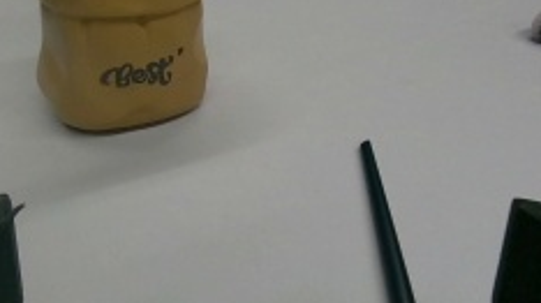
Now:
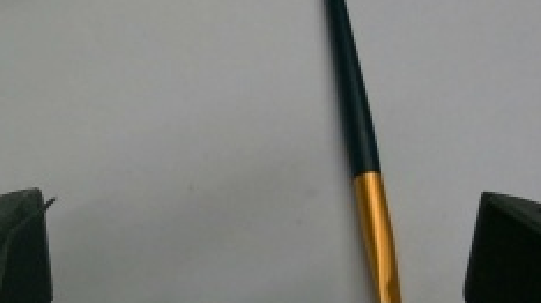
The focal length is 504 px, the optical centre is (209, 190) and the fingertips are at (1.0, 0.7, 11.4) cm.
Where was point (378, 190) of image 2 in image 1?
out of view
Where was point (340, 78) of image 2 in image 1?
[384, 260]
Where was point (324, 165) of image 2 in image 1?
out of view
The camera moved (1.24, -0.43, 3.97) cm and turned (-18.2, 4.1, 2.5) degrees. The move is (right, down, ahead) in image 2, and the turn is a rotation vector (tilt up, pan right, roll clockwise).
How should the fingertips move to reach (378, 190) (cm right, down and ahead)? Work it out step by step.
Same point in image 1: out of view, so can't triangulate
Estimated depth ≈ 13.4 cm
Right of the camera = (x - centre x) · depth / focal length = (378 - 209) · 13.4 / 504 = 4.5 cm
Down from the camera = (y - centre y) · depth / focal length = (190 - 190) · 13.4 / 504 = 0.0 cm
From the fingertips = (right, down, depth) - fingertips = (4.5, 0.0, 13.4) - (1.0, 0.7, 11.4) = (3.5, -0.7, 2.0) cm
Between the fingers? no
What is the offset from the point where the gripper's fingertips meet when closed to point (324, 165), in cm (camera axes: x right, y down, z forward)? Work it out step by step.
Same point in image 1: out of view, so can't triangulate
Estimated depth ≈ 14.3 cm
Right of the camera = (x - centre x) · depth / focal length = (324 - 209) · 14.3 / 504 = 3.3 cm
Down from the camera = (y - centre y) · depth / focal length = (165 - 190) · 14.3 / 504 = -0.7 cm
From the fingertips = (right, down, depth) - fingertips = (3.3, -0.7, 14.3) - (1.0, 0.7, 11.4) = (2.3, -1.4, 2.9) cm
Between the fingers? no
